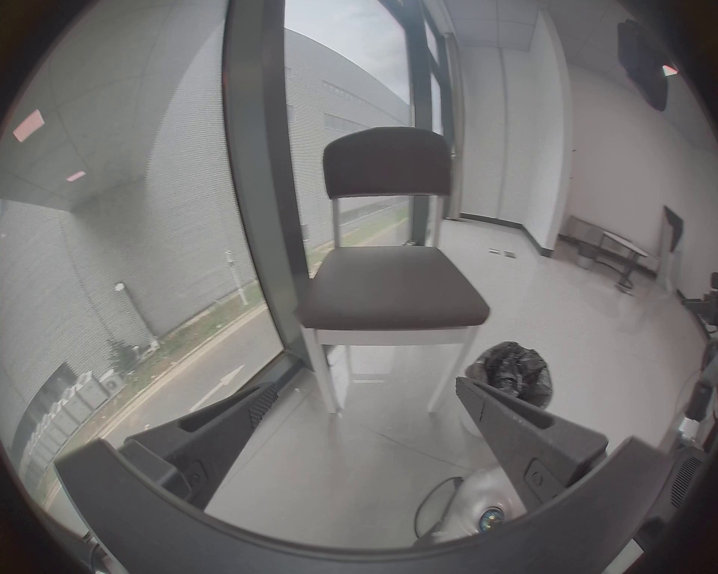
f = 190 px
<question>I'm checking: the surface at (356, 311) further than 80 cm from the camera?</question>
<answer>no</answer>
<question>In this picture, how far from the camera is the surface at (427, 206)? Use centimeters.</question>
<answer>It's roughly 159.5 cm from the lens.</answer>
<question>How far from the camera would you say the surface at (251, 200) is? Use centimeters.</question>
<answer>Roughly 41.5 cm from the viewpoint.</answer>
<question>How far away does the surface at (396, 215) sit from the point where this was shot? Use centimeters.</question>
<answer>Somewhere near 144.2 cm.</answer>
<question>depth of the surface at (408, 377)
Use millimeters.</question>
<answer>689 mm.</answer>
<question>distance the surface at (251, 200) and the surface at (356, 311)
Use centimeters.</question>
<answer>The distance is about 37.2 cm.</answer>
